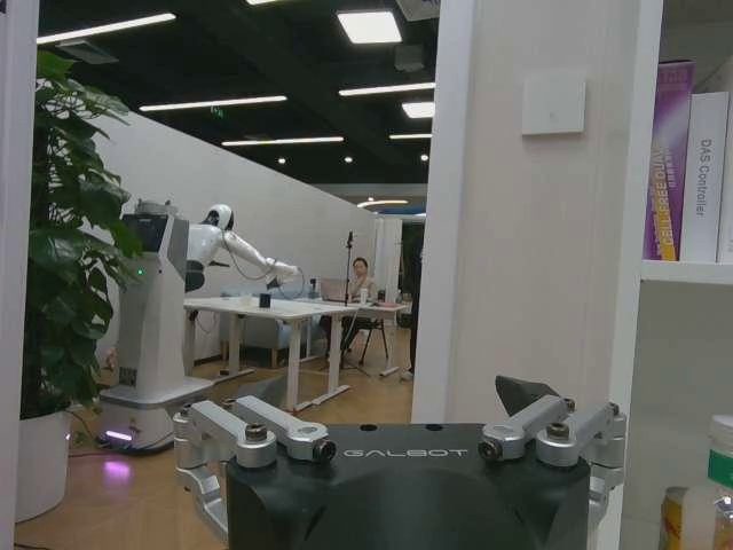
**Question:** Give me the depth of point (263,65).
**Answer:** Point (263,65) sits about 557.5cm away.

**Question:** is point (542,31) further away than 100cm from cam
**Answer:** No

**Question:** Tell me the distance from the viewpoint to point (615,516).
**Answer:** Depth: 42.2cm.

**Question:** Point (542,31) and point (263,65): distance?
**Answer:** 563.3cm or so.

